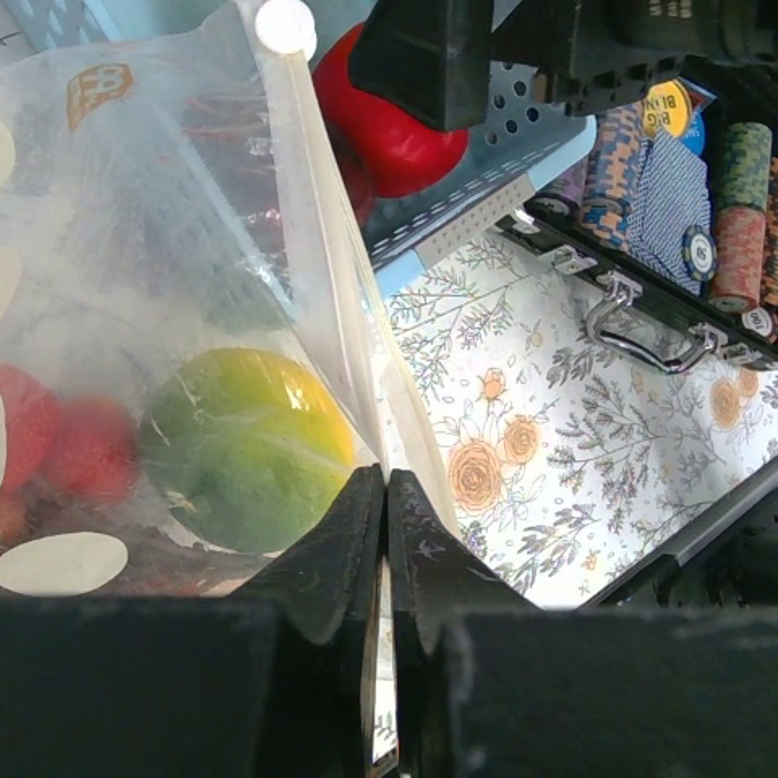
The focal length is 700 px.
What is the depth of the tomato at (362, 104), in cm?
31.4
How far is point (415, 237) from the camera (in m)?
0.296
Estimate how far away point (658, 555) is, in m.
0.493
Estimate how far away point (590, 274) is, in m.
0.432
